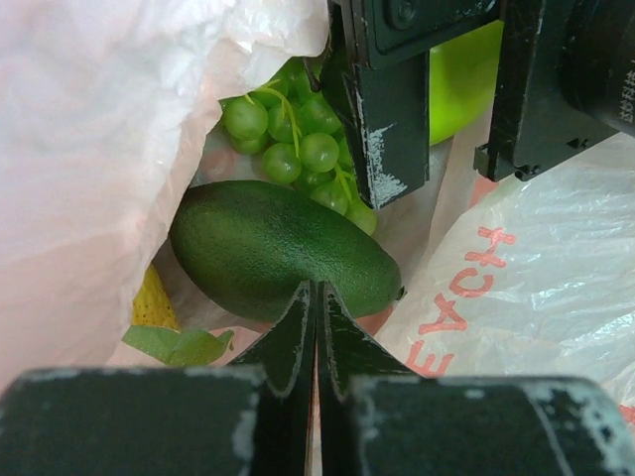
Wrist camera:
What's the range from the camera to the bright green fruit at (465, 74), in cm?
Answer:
around 15.1 centimetres
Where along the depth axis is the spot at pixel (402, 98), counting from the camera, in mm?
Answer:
around 119 millimetres
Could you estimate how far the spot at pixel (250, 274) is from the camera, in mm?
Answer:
around 157 millimetres
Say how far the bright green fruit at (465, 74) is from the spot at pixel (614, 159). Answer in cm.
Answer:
around 6.4 centimetres
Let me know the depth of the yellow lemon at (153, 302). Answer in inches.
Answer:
around 6.2 inches
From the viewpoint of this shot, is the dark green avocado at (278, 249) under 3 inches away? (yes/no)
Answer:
no
